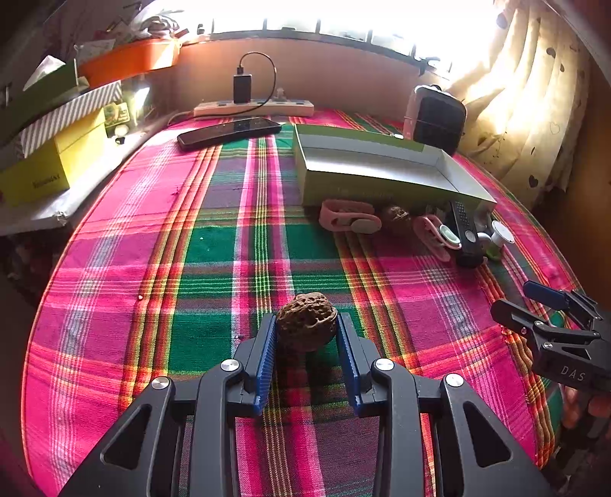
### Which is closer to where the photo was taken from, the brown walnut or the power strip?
the brown walnut

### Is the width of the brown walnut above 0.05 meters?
no

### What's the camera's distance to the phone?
approximately 0.301 meters

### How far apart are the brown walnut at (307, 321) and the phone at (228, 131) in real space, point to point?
approximately 0.316 meters

